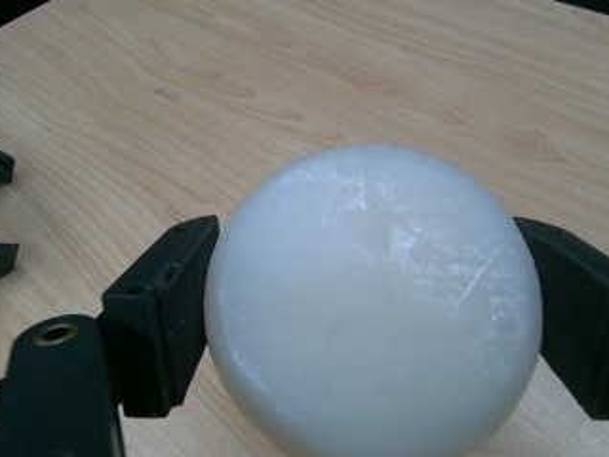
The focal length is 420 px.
please estimate depth for the spot at (438, 75)
A rough figure will do. Don't use digits.
thirty-one centimetres

Give me the range from the camera to the white ball at (373, 305). A rough figure will do. Don't use digits.
seven centimetres

What is the depth value of the spot at (575, 86)? A rough figure will do. Don't use digits.
twenty-nine centimetres

Which is farther away in this picture, the spot at (238, 73) or the spot at (512, 320)?
the spot at (238, 73)

Farther one, the spot at (444, 242) or the spot at (461, 48)?
the spot at (461, 48)

Estimate the real-world distance between the spot at (444, 242) and the spot at (512, 320). A rough figure will do. Don't use digits.
two centimetres

Say how far the spot at (438, 75) is from the white ball at (373, 305). A rough figure will do. Don't use digits.
twenty-nine centimetres

Distance, the spot at (575, 86) to the spot at (461, 48)? A rough figure will do. Don't use digits.
nine centimetres

